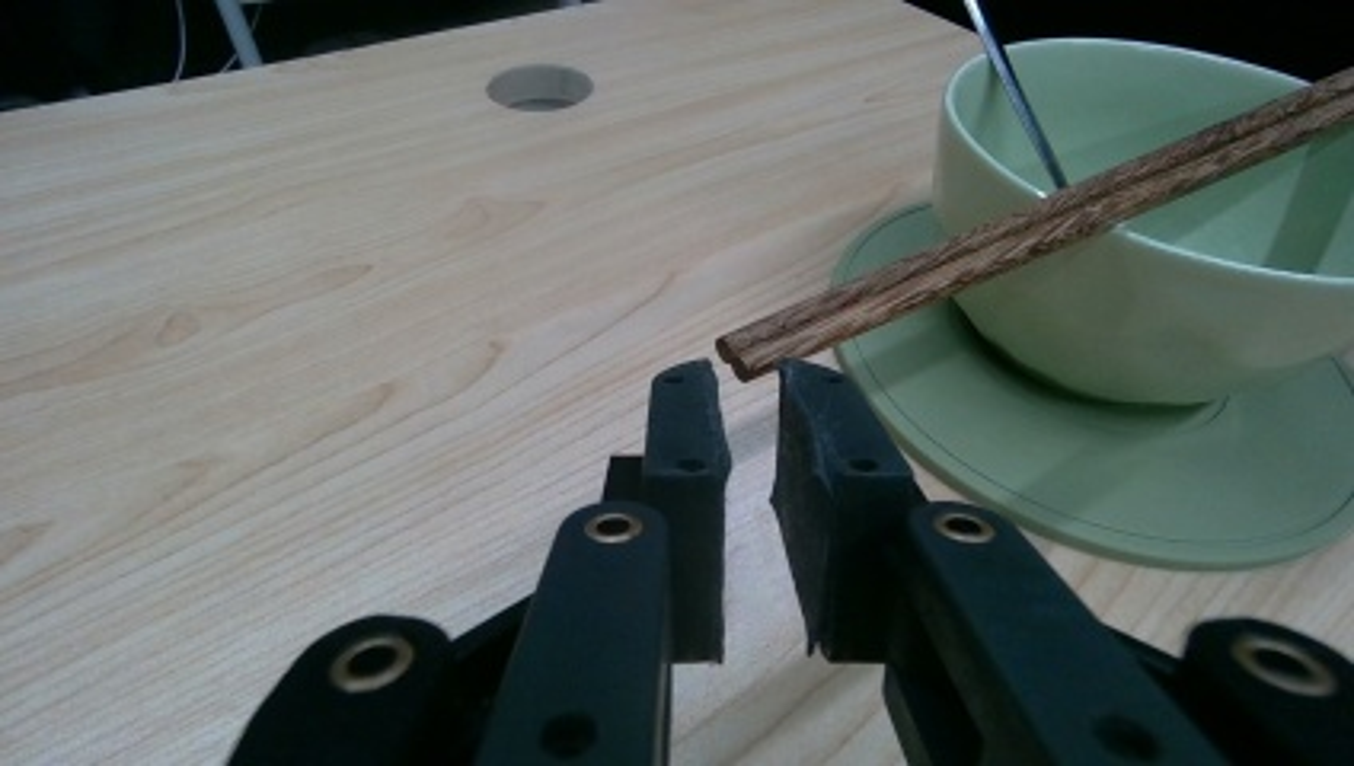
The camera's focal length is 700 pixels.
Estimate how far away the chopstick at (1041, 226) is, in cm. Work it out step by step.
Real span: about 1.0 cm
Edges: (1032, 204), (1052, 251)
Span in the image = sqrt((1052 - 1032)^2 + (251 - 204)^2) = 51 px
Distance from the camera = focal length * real span / span in the image = 700 * 1.0 / 51 = 13.7 cm
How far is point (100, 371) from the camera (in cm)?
19.8
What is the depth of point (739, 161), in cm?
29.1
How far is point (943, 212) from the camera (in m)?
0.187
